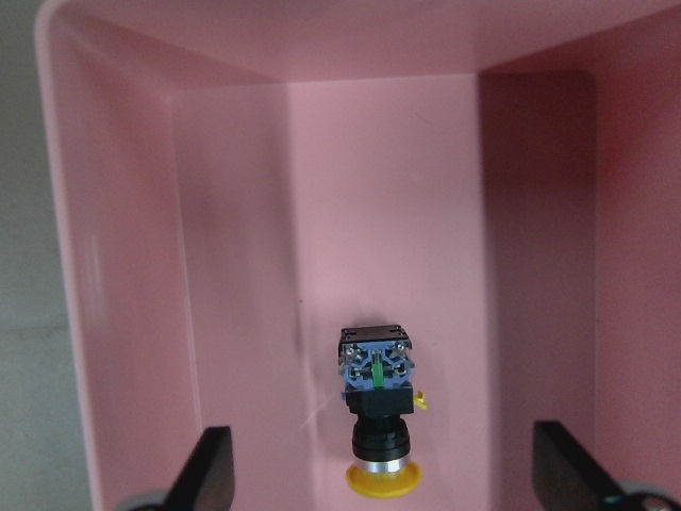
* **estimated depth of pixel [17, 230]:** 25.3 cm
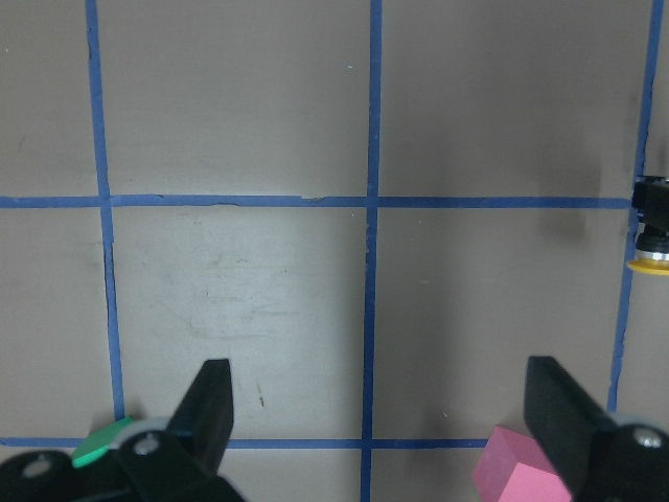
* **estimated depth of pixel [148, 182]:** 43.4 cm
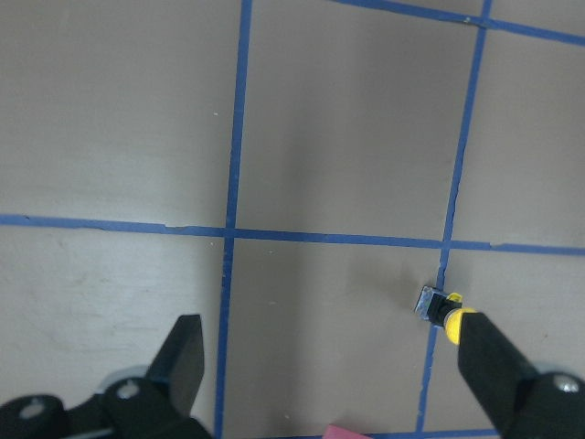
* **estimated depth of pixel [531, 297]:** 51.2 cm
